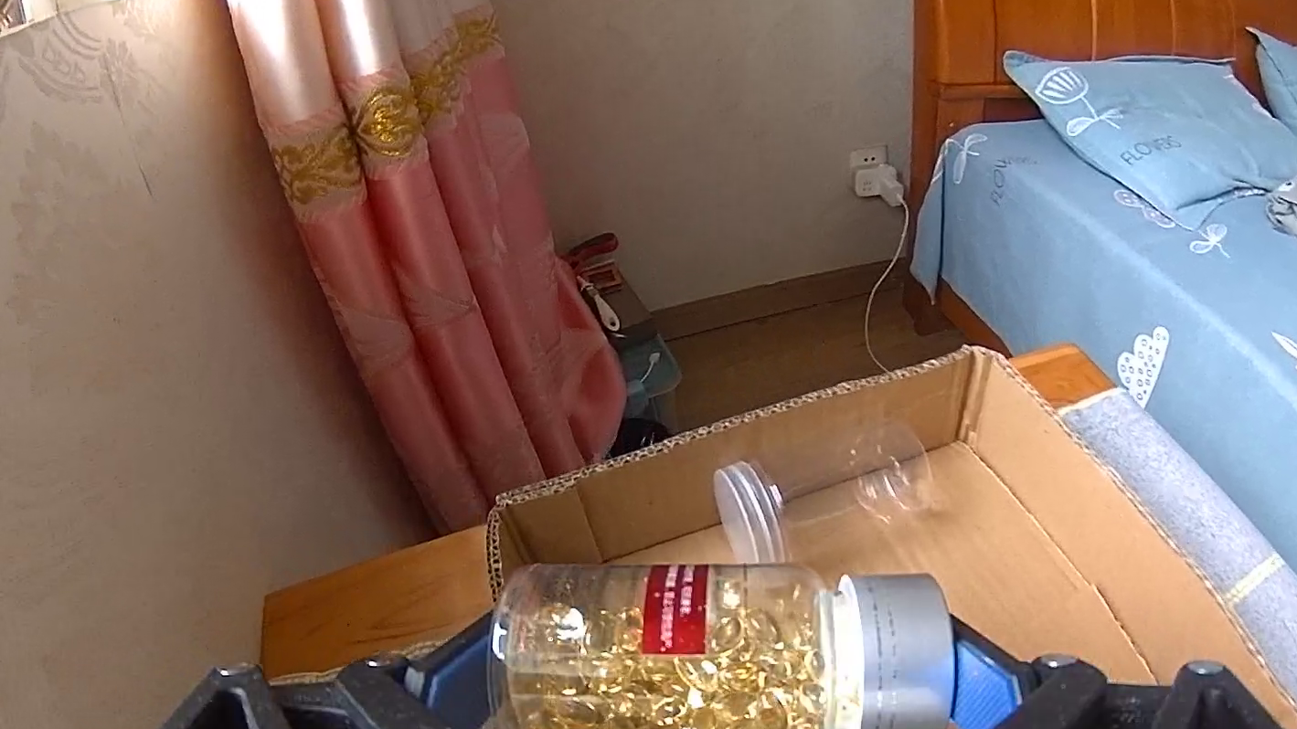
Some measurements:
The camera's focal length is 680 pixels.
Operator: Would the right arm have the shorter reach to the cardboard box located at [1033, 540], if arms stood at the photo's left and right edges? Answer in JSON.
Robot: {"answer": "yes"}
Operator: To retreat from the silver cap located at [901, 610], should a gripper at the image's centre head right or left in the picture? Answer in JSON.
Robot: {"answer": "left"}
